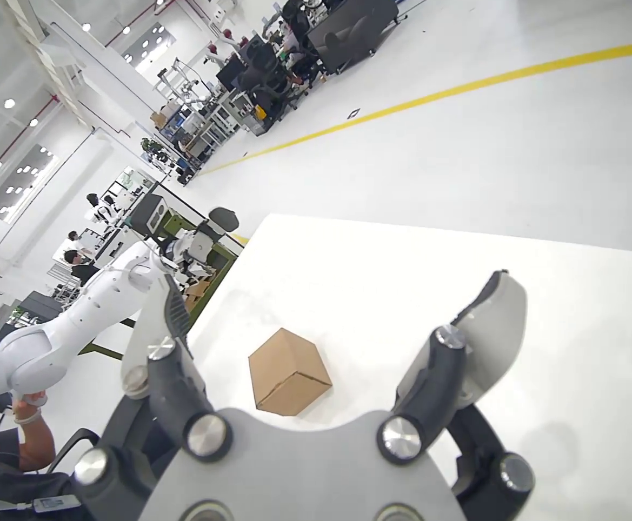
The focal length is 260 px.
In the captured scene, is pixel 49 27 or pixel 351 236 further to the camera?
pixel 49 27

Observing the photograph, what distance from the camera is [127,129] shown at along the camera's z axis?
5.270 m

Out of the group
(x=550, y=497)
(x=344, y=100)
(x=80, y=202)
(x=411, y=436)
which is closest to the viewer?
(x=411, y=436)

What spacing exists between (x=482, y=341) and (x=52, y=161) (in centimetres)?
769.1

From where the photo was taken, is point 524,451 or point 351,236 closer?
point 524,451

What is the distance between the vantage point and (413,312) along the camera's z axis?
1.174 ft

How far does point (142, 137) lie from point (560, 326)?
6.921m

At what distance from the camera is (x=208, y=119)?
473.3 centimetres

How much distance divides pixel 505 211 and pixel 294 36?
168.25 inches

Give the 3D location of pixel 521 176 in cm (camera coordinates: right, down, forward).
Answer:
(84.5, -34.9, 102.2)

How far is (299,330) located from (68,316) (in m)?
0.442

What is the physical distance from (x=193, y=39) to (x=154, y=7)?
3.018 ft

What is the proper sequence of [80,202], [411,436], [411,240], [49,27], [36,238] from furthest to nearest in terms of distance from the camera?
[80,202] → [36,238] → [49,27] → [411,240] → [411,436]

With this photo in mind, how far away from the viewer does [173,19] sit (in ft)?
16.703

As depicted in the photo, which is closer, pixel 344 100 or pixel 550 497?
pixel 550 497

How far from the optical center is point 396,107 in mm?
2019

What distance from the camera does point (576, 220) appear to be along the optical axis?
804mm

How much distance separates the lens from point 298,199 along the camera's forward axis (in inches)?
88.05

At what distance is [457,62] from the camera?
1.800 m

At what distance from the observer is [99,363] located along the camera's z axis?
2831 millimetres

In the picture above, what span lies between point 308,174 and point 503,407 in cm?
236.9

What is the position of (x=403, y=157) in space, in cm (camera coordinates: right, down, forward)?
(53.9, -66.0, 161.7)

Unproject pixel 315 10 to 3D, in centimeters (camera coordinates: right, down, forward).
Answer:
(-1.9, -368.2, 351.7)
